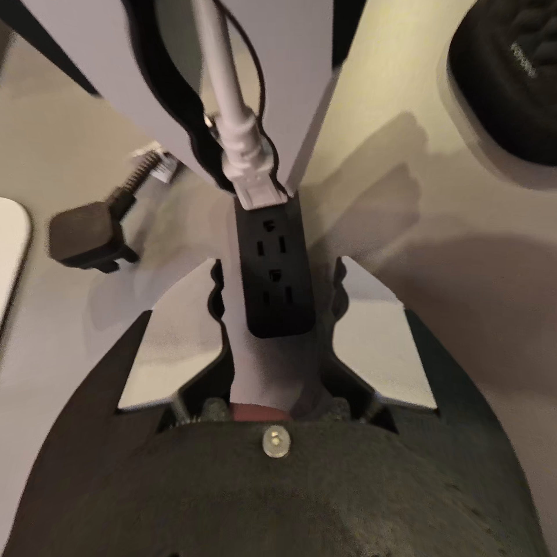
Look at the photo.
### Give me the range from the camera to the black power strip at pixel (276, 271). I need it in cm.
13.1 cm

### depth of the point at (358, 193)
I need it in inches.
6.0 in

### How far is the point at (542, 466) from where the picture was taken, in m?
0.123 m

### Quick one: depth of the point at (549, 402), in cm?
12.6 cm

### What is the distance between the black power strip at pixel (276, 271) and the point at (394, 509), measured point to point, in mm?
103 mm

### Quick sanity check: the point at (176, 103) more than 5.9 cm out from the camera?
yes

